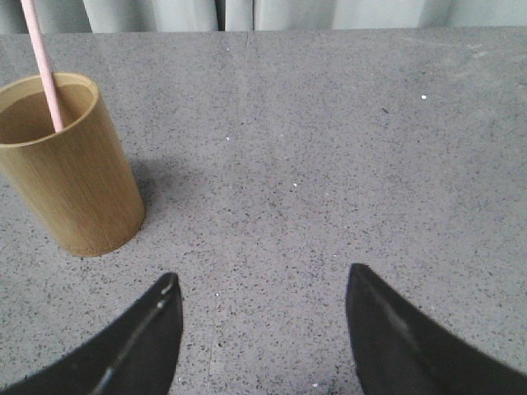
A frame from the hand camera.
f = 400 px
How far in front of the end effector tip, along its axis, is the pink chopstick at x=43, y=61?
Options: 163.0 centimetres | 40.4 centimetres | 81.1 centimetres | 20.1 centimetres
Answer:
20.1 centimetres
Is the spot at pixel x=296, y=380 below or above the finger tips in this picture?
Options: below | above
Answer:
below
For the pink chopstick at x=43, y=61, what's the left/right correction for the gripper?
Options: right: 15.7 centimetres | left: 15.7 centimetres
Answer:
left: 15.7 centimetres
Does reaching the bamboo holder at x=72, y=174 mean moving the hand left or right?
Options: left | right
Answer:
left
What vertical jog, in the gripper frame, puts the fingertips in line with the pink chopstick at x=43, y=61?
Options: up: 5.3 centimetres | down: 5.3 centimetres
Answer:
up: 5.3 centimetres
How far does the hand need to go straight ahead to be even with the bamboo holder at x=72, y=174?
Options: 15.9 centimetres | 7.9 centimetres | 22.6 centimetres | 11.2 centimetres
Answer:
15.9 centimetres
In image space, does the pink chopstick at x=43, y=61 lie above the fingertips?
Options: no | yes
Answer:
yes
